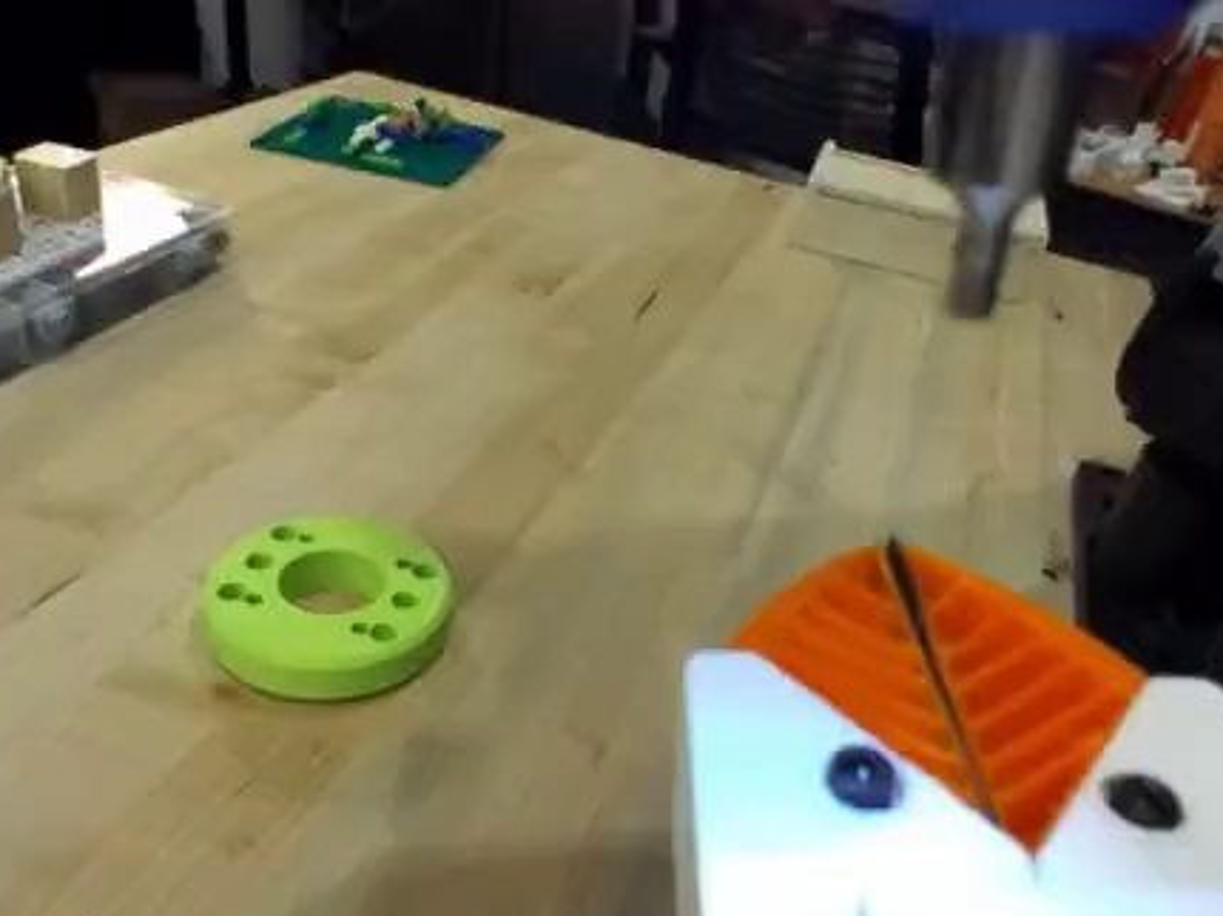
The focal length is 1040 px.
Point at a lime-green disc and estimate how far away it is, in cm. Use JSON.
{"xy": [328, 587], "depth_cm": 41.0}
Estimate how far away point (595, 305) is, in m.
0.682
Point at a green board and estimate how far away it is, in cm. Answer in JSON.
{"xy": [430, 160], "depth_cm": 84.6}
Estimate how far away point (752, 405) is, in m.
0.605
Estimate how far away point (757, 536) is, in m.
0.497
